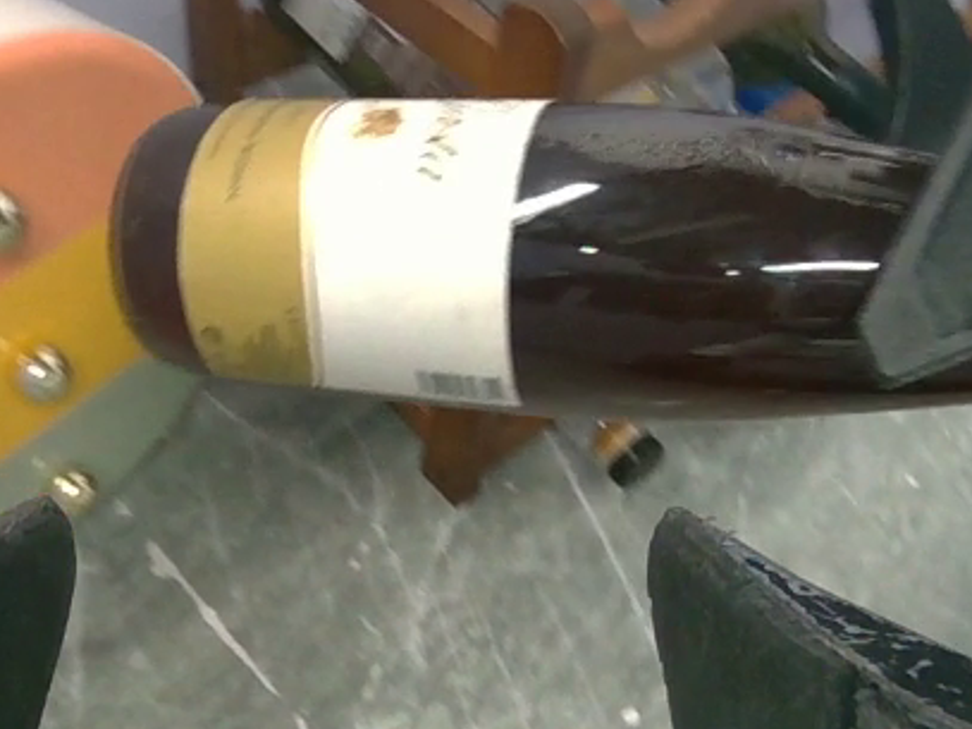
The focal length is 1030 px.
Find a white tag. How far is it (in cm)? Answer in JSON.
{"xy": [411, 163], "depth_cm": 23.2}
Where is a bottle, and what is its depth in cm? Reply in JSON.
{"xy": [552, 259], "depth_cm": 21.8}
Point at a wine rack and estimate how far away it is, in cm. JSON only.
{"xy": [560, 48], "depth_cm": 32.2}
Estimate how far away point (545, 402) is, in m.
0.235
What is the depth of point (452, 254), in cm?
22.5
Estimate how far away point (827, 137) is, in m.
0.217
